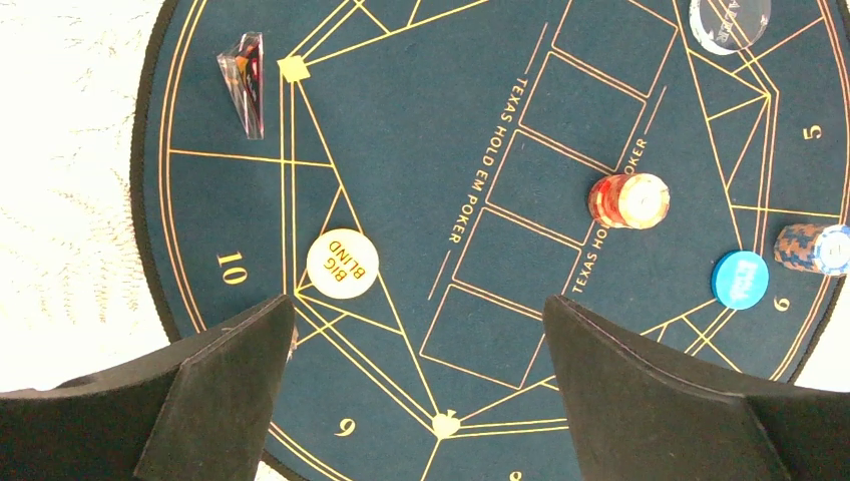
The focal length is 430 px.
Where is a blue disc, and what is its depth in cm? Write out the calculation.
Position in the image: (739, 278)
Edges: (740, 251), (740, 309)
Size in pixels = 309 − 251 = 58 px
Real size ≈ 5.0 cm
Distance = focal length × real size ÷ size in pixels = 430 × 5.0 ÷ 58 = 37.1 cm
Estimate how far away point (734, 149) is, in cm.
35.2
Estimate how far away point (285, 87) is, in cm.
29.4
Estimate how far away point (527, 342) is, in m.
0.342
